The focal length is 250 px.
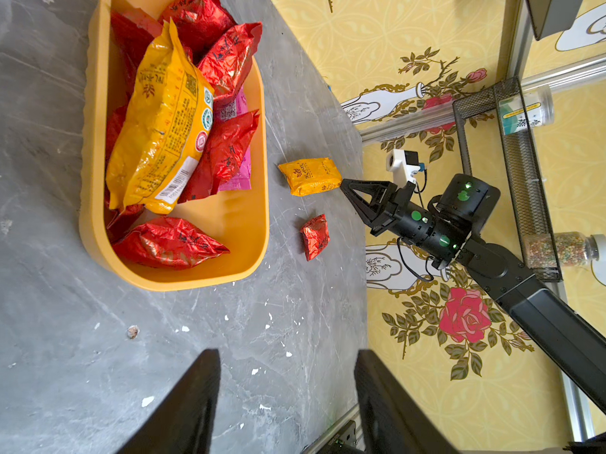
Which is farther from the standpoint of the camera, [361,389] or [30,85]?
[30,85]

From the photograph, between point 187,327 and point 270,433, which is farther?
point 270,433

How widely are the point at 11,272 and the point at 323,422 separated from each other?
1.642ft

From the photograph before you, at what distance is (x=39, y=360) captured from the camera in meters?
0.158

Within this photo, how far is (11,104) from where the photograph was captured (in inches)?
6.02

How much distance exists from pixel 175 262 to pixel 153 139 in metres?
0.093

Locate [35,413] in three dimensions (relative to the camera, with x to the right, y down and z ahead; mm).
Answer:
(-175, 114, 154)

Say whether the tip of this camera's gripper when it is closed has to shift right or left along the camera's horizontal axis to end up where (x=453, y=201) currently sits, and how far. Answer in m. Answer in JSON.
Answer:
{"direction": "right", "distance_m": 0.242}

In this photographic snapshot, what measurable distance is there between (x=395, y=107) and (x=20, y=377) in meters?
0.912

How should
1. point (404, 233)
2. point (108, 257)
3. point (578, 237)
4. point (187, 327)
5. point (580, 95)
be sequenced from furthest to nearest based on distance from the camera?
point (580, 95) > point (578, 237) > point (404, 233) > point (187, 327) > point (108, 257)

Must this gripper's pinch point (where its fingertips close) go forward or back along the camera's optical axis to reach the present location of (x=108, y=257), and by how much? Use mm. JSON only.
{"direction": "forward", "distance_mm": 47}

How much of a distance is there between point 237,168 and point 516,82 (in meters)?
0.765

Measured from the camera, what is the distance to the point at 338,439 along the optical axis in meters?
0.497

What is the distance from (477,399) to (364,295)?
33.1cm

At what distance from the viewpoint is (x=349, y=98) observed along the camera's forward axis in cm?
75.8

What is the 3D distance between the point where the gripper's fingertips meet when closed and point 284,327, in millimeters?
318

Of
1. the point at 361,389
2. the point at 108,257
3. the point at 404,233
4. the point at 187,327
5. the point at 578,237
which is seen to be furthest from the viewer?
the point at 578,237

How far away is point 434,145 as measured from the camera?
81.3cm

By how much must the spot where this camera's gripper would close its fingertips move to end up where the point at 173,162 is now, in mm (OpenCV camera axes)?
(-83, -91, 73)

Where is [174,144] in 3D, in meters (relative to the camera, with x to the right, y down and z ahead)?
(-0.087, -0.052, 0.162)

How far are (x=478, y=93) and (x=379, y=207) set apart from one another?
1.661 feet

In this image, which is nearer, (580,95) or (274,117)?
(274,117)

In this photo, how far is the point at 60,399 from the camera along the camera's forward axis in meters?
0.166

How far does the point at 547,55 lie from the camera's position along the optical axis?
2.067 feet

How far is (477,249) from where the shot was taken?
1.256 feet

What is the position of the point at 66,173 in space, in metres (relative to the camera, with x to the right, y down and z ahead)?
(-0.179, -0.038, 0.176)

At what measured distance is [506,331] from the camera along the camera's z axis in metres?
0.653
